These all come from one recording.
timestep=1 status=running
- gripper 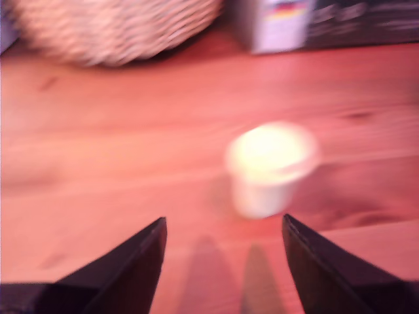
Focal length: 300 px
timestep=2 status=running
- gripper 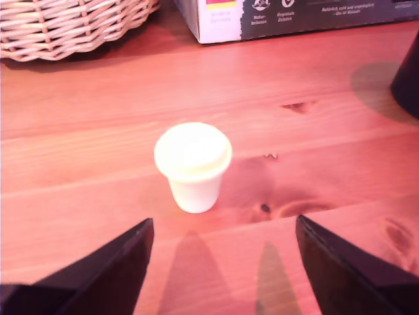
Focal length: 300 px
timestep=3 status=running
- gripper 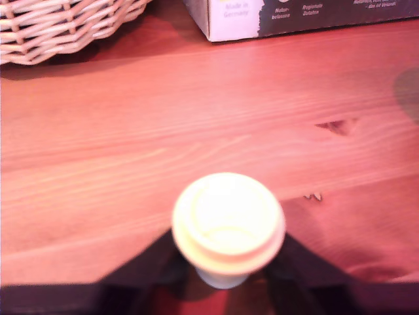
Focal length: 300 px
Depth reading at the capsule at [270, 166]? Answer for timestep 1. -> 13.2 cm
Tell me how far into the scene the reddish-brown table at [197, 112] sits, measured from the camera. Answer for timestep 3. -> 19.1 cm
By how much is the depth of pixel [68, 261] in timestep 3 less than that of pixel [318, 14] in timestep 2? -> 16.4 cm
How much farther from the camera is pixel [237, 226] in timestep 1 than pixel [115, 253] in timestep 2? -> 6.2 cm
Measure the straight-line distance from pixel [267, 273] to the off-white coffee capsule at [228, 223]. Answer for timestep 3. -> 3.8 cm
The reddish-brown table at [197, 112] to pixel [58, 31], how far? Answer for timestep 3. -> 9.9 cm
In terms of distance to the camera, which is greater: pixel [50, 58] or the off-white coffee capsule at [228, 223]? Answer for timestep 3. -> pixel [50, 58]
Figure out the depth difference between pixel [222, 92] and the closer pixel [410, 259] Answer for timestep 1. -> 10.1 cm
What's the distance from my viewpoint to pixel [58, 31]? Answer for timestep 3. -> 18.6 cm
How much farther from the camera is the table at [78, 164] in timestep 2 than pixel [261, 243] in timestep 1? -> 3.6 cm
